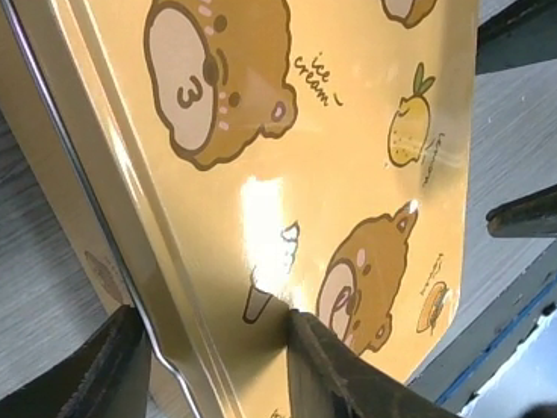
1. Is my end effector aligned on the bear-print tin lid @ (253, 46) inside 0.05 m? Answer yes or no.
No.
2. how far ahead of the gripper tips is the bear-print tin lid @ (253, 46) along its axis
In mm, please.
About 18 mm.
